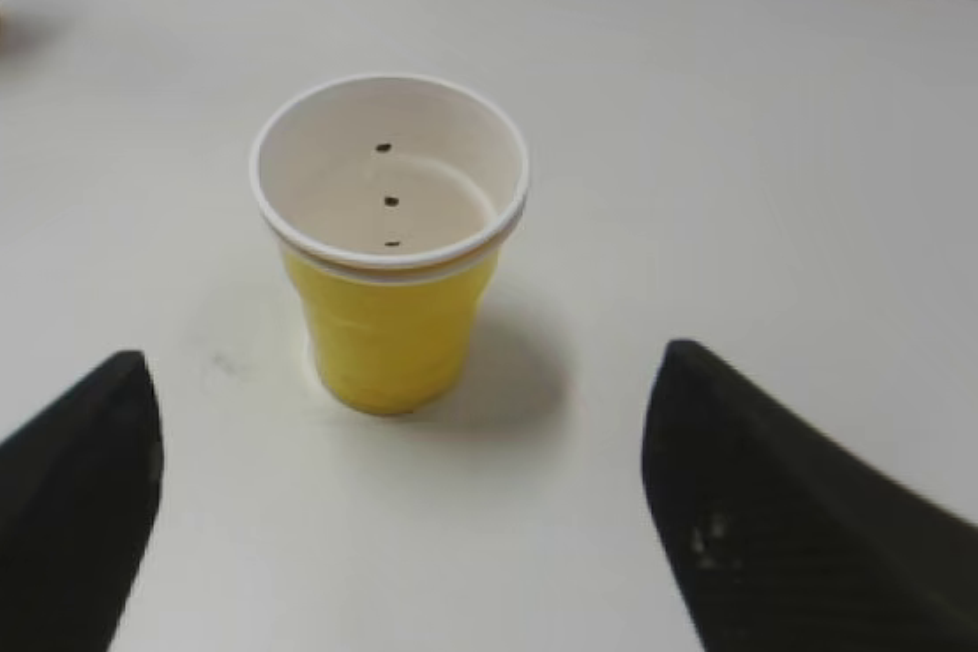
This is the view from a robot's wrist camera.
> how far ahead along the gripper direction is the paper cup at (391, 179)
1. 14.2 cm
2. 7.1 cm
1
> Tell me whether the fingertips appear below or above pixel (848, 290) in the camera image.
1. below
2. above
1
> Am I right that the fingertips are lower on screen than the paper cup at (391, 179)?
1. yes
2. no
1
